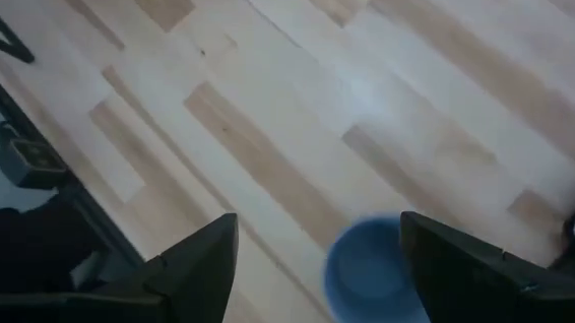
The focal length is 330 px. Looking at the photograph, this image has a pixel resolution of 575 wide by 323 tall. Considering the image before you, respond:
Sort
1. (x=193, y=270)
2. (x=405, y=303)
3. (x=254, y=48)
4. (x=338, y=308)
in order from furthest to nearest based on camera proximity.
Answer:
1. (x=254, y=48)
2. (x=405, y=303)
3. (x=338, y=308)
4. (x=193, y=270)

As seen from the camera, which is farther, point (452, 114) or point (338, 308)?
point (452, 114)

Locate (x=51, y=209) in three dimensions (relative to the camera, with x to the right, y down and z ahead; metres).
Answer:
(-0.262, 0.054, 0.363)

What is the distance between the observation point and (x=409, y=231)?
0.323 ft

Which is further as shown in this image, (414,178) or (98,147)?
(98,147)

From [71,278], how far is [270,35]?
0.338 meters

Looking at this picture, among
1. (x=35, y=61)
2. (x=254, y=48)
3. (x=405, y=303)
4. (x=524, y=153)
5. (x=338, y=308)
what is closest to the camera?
(x=338, y=308)

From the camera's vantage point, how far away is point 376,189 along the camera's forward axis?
12.59 inches

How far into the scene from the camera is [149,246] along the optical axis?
0.343 metres

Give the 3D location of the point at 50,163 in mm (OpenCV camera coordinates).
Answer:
(-247, 2, 341)

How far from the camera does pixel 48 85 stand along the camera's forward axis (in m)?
0.390

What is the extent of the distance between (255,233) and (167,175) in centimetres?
11.4

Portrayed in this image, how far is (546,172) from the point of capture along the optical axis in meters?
0.302

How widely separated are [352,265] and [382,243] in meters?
0.036

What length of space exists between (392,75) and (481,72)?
0.085 m

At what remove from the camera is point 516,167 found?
0.305 metres

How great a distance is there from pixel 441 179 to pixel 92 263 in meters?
0.368

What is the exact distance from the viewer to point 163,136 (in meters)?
0.360

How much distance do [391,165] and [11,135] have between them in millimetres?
403

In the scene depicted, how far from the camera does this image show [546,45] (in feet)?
1.047

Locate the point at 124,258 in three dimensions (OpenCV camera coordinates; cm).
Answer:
(-17.2, 10.2, 34.4)

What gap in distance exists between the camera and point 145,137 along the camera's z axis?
362 millimetres
